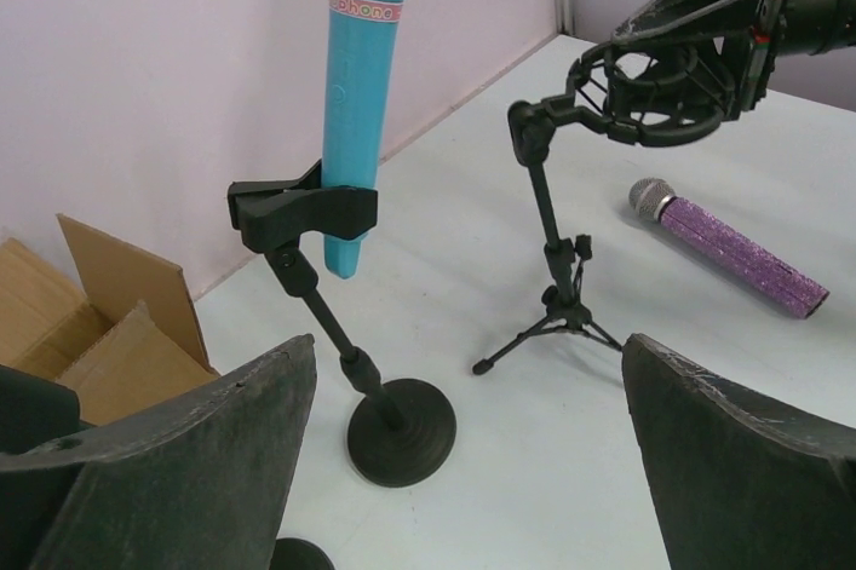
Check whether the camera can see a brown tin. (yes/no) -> no
Give the pixel coordinates of a turquoise microphone. -> x=356, y=122
How much distance separates the camera from the open cardboard box? No need to be exact. Don't use digits. -> fifty-three centimetres
